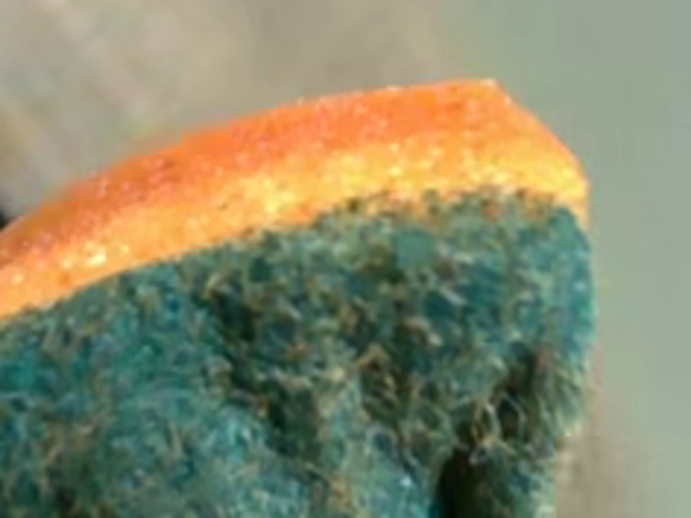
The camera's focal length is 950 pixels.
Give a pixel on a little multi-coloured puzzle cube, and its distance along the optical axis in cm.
There isn't a little multi-coloured puzzle cube in this view.

